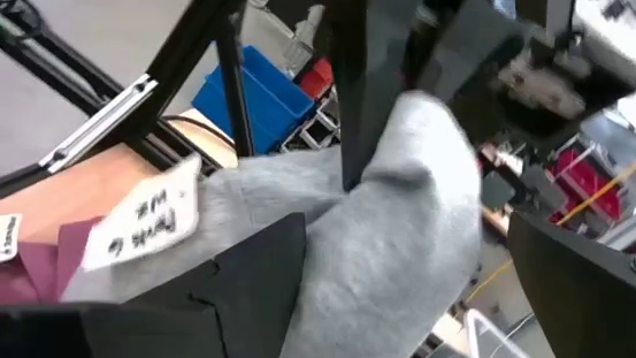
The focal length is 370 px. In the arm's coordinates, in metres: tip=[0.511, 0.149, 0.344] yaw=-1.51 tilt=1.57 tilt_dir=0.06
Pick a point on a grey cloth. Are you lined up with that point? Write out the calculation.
Grey cloth: at (391, 206)
Going straight down, the gripper lands at: (405, 226)
Gap right in the image ~ -0.009 m
Gap up in the image ~ -0.003 m
Image right, in the arm's axes = (cos(yaw), sin(yaw)) = (cos(-1.51), sin(-1.51)) = (0.061, -0.998)
Image up, in the arm's axes = (-sin(yaw), cos(yaw)) = (0.998, 0.061)
Move = gap right * image right + gap up * image up = -0.009 * (0.061, -0.998) + (-0.003) * (0.998, 0.061) = (-0.004, 0.009) m
Target = tip + move = (0.511, 0.149) + (-0.004, 0.009) = (0.507, 0.158) m
Length of the move = sqrt((-0.004)**2 + 0.009**2) = 0.010 m
Lined up (within 0.02 m)? 0.010 < 0.02, so yes
